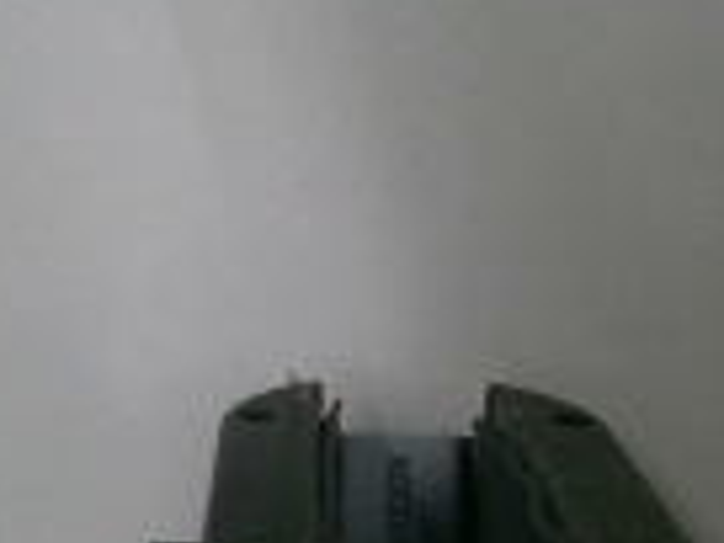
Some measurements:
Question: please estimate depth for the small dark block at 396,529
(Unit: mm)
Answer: 88

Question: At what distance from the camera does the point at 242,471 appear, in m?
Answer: 0.082

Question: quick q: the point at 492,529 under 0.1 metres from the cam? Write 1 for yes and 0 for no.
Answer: 1

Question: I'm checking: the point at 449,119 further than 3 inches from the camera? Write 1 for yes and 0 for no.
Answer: 1

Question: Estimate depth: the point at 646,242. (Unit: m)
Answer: 0.121

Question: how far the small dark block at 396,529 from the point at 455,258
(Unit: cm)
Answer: 3.9

